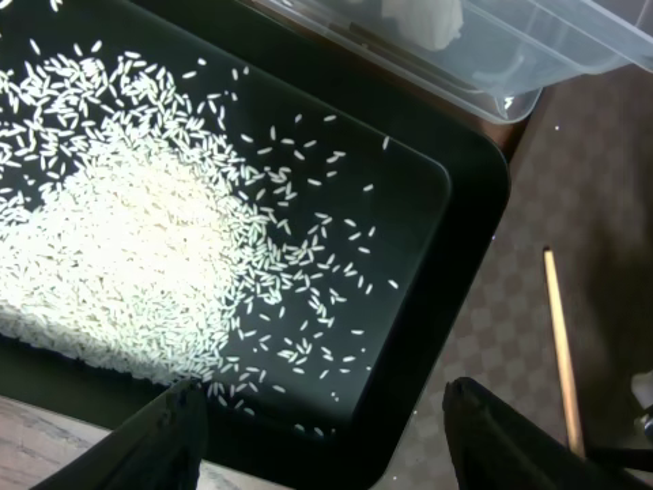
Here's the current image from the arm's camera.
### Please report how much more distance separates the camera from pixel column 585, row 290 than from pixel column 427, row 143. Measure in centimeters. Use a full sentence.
The front-to-back separation from pixel column 427, row 143 back to pixel column 585, row 290 is 4 centimetres.

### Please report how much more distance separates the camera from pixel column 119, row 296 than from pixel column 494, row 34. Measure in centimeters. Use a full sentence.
The front-to-back separation from pixel column 494, row 34 back to pixel column 119, row 296 is 4 centimetres.

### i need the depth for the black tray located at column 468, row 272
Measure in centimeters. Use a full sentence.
The distance from the camera to the black tray located at column 468, row 272 comes out to 21 centimetres.

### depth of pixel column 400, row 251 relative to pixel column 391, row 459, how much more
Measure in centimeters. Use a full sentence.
Along the depth axis, pixel column 400, row 251 lies beyond pixel column 391, row 459 by 3 centimetres.

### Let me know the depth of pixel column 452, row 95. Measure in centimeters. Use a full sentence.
The scene depth at pixel column 452, row 95 is 24 centimetres.

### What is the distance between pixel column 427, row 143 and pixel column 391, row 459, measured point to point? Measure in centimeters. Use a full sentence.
Going straight from pixel column 427, row 143 to pixel column 391, row 459 covers 16 centimetres.

